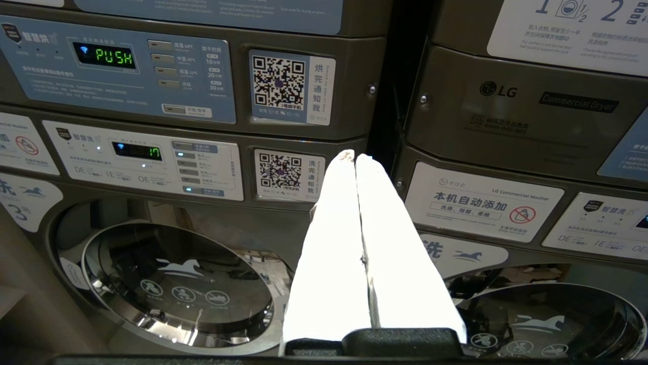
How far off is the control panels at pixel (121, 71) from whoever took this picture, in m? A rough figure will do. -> 0.39 metres
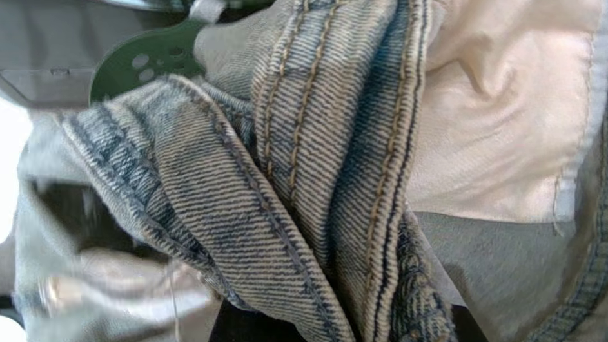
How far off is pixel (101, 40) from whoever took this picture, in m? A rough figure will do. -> 0.50 metres
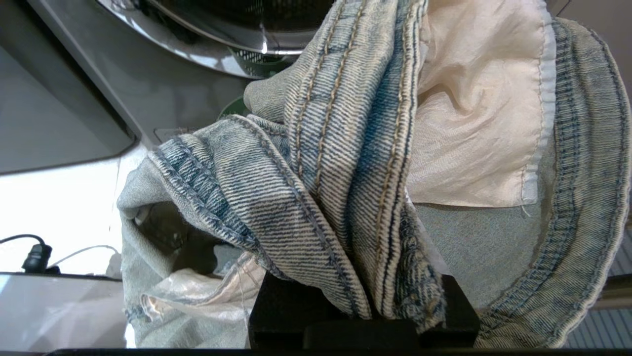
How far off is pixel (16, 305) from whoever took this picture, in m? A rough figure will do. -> 0.41 metres
